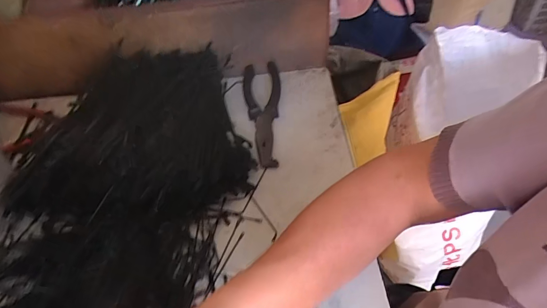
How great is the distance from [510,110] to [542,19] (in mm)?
2111

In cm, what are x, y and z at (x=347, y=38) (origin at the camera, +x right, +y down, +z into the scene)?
(19.5, -30.4, 89.3)

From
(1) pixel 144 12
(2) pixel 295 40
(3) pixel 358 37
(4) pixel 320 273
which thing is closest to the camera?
(4) pixel 320 273

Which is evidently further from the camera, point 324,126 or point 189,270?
point 324,126

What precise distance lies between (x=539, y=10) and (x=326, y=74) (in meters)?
1.984

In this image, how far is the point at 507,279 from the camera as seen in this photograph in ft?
0.631

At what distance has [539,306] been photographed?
0.175 meters

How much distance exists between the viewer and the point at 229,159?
0.387m

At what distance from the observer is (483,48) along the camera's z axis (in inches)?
32.11

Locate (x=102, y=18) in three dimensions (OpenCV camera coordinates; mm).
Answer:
(-226, -179, 448)

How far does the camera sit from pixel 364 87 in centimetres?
76.8

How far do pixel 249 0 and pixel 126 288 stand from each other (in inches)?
14.55

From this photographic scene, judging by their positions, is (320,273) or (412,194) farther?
(412,194)

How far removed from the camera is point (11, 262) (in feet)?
1.131

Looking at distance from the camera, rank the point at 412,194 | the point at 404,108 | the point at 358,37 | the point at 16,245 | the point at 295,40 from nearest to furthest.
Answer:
the point at 412,194, the point at 16,245, the point at 295,40, the point at 404,108, the point at 358,37

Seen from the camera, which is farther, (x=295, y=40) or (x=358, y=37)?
(x=358, y=37)

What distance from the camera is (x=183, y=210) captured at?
359 mm

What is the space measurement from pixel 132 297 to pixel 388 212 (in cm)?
23.8

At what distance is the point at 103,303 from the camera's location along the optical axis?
301 mm

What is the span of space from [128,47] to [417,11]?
0.752 meters

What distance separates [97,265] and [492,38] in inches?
33.69

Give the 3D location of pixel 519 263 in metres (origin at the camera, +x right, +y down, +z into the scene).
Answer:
(0.137, 0.061, 0.187)

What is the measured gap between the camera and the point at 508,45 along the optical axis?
75.7 cm
